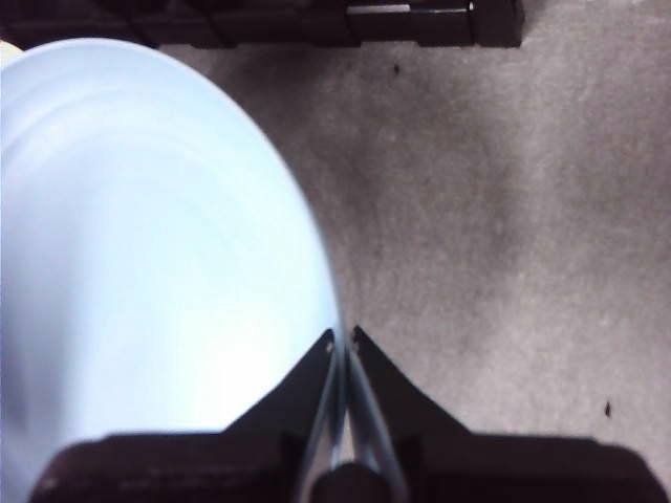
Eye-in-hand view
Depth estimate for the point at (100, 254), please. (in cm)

18.1 centimeters

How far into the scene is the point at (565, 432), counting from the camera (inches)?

7.4 inches

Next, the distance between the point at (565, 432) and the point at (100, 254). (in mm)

195 millimeters

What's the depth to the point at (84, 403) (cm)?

18.4 centimeters

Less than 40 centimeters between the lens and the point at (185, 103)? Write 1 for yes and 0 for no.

1

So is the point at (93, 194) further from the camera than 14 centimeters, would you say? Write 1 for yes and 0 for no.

1

